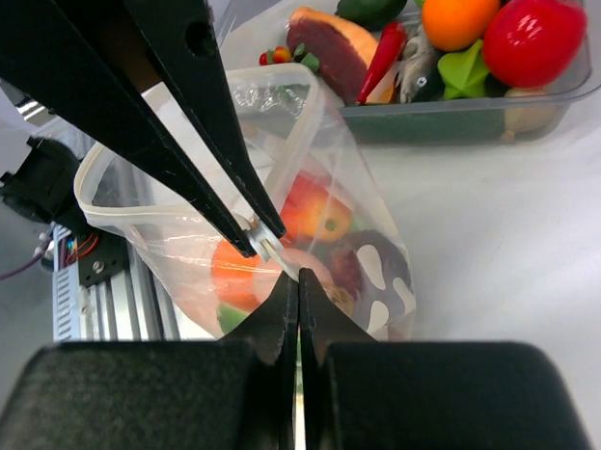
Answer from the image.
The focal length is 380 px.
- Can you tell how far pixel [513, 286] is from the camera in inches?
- Approx. 12.6 inches
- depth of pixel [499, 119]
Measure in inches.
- Approx. 13.6 inches
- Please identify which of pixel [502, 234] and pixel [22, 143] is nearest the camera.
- Pixel [502, 234]
